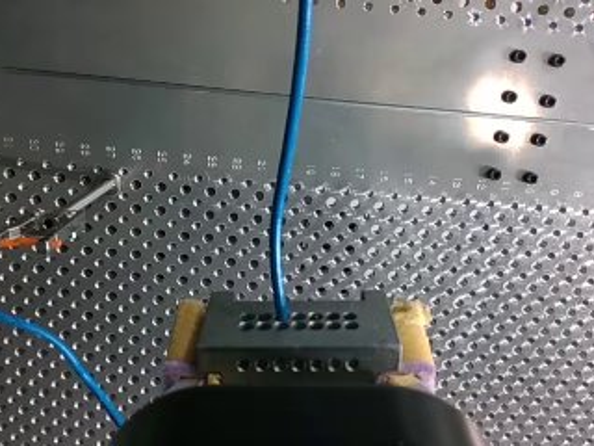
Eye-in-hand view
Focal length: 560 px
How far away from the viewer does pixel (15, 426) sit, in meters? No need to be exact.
0.51 meters

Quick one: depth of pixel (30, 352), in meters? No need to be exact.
0.49 meters

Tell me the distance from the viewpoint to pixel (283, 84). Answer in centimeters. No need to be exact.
43 centimeters

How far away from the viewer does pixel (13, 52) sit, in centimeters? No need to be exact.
42 centimeters

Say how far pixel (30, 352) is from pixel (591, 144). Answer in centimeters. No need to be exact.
50 centimeters

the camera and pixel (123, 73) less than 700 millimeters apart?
Yep

